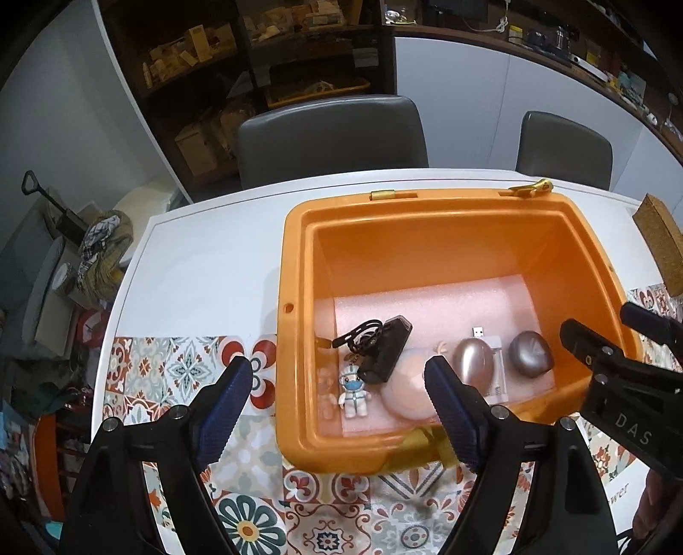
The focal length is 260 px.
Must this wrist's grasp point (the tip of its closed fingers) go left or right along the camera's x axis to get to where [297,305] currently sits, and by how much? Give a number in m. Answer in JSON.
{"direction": "left", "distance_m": 0.025}

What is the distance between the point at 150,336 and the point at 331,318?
29.9 cm

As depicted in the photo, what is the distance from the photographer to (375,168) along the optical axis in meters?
0.490

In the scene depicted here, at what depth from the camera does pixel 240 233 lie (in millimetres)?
408

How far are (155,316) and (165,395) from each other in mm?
135

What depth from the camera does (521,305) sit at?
0.896 ft

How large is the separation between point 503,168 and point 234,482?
1.240 metres

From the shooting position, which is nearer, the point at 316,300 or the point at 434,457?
the point at 434,457

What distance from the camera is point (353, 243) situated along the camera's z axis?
230 mm

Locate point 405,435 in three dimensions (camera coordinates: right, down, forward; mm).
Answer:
(33, 72, 113)

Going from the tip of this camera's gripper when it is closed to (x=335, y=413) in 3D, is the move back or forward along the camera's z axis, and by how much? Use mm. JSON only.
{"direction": "forward", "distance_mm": 74}

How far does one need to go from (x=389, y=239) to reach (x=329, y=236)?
0.053 metres

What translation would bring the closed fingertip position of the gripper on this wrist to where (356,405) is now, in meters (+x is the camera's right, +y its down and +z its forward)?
(0.017, 0.075, 0.103)

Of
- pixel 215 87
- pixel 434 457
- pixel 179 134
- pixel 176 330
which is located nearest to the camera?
pixel 434 457

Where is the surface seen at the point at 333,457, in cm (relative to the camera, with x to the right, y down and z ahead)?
(-0.3, 8.5, 11.4)

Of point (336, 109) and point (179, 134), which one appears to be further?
point (179, 134)

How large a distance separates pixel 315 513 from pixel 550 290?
359 millimetres

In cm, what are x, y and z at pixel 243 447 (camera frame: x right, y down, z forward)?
(-10.7, 17.7, 24.5)

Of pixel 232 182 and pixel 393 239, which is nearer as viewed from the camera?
pixel 393 239

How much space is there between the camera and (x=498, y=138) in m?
0.720

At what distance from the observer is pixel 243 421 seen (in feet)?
0.855

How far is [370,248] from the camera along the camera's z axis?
0.237 m

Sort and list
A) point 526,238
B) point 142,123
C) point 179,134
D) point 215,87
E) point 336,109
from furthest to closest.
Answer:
point 215,87 > point 179,134 > point 142,123 > point 336,109 > point 526,238

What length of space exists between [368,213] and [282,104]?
2.595 ft

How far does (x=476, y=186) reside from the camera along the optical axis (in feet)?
1.327

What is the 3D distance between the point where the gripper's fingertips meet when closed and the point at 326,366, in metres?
0.069

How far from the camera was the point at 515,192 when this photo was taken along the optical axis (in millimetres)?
190
